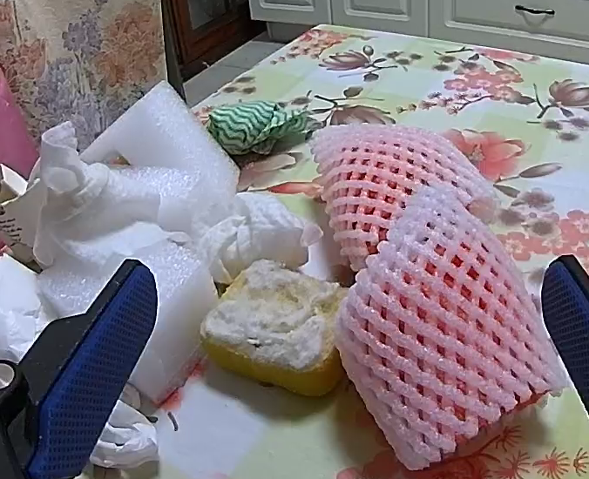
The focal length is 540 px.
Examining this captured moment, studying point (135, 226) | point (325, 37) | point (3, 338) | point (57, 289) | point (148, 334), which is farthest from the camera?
point (325, 37)

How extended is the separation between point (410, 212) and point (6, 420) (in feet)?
0.577

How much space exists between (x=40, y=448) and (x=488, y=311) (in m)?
0.165

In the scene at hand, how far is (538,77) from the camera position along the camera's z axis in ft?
1.422

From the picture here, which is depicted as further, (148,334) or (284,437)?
(284,437)

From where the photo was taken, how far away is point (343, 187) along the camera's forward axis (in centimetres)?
27.8

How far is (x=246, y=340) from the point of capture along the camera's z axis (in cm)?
23.6

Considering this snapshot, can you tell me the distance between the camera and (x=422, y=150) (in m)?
0.275

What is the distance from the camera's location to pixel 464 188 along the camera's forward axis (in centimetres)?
25.0

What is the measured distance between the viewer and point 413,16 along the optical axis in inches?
66.64

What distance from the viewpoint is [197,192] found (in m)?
0.292

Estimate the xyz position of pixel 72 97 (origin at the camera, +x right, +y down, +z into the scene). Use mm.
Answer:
(-282, -165, 619)

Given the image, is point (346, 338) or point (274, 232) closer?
point (346, 338)

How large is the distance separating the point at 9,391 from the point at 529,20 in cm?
175.6

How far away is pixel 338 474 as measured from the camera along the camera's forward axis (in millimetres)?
212

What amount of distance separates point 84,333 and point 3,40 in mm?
526

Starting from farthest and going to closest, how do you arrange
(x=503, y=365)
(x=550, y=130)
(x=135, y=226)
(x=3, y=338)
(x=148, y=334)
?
1. (x=550, y=130)
2. (x=135, y=226)
3. (x=3, y=338)
4. (x=503, y=365)
5. (x=148, y=334)

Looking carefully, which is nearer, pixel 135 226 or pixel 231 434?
pixel 231 434

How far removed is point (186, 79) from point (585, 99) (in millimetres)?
1760

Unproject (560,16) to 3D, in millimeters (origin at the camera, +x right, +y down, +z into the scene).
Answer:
(829, -668, 1417)

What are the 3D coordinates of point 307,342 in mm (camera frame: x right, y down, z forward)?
(5, 45, 230)

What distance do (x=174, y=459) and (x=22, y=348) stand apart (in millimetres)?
83

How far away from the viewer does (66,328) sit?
0.098 m
